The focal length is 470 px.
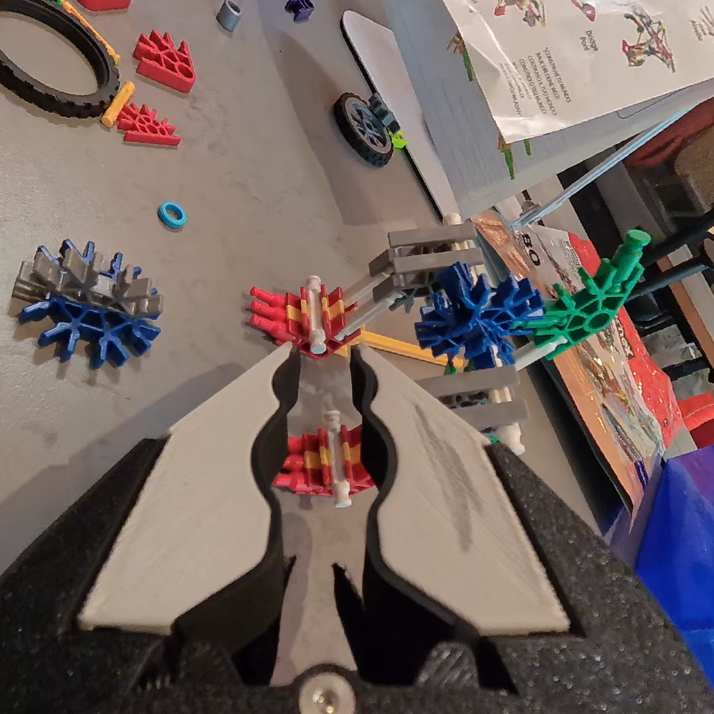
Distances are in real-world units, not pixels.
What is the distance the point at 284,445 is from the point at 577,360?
0.969 ft

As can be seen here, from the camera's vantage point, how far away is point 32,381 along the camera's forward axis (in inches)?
4.62

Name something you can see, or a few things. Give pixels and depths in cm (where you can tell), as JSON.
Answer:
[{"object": "light-blue ring", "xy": [171, 215]}, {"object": "blue connector", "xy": [468, 319], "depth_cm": 13.7}, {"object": "green connector", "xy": [583, 307], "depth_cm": 14.9}]

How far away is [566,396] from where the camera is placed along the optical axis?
330 millimetres

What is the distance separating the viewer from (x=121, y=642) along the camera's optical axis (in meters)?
0.06

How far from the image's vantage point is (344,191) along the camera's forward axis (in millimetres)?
266

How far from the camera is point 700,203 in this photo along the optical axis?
173.7 centimetres

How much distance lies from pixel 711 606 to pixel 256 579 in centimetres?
29.1

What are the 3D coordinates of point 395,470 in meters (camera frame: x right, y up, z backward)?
(0.007, -0.022, -0.090)

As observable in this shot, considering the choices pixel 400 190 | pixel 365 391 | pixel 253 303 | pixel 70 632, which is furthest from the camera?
pixel 400 190

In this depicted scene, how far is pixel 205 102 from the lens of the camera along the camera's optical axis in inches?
8.46

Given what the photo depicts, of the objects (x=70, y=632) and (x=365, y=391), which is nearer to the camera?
(x=70, y=632)

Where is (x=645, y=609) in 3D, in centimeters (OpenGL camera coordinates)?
(4.0, -3.5, -6.5)

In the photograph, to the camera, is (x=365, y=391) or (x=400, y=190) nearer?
(x=365, y=391)

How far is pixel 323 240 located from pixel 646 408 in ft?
1.35

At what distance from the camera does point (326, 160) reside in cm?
26.6

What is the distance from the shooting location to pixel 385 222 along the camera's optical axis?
28.4 cm

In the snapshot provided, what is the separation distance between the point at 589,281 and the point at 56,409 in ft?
0.49
